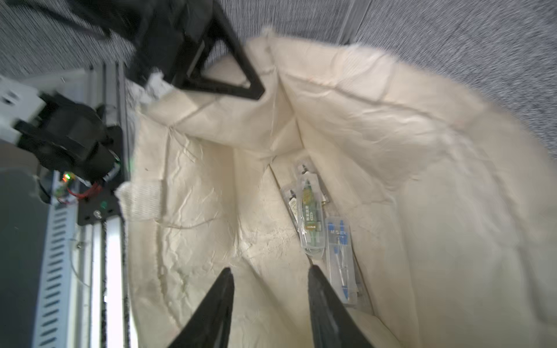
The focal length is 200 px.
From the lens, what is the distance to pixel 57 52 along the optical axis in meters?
0.463

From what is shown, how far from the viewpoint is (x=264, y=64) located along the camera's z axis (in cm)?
19.7

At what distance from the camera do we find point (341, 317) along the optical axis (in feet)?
0.210

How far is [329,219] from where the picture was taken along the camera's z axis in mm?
372

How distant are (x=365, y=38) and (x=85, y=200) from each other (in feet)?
2.731

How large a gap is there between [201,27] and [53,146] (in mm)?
282

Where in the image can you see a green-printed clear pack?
(309, 210)

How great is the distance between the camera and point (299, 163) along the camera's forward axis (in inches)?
16.22

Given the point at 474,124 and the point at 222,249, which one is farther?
the point at 222,249

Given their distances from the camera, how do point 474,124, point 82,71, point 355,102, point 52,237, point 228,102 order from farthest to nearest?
point 82,71 > point 52,237 > point 228,102 > point 355,102 > point 474,124

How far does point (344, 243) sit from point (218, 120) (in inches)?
11.52

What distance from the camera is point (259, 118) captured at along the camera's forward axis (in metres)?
0.248

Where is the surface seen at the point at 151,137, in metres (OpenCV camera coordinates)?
(-0.125, -0.031, 0.202)

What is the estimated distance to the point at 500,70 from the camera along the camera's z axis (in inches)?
15.06

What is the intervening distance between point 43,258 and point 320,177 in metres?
0.497

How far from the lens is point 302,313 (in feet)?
0.936

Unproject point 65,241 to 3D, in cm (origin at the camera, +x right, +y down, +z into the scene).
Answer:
(-35.8, 11.6, 33.8)
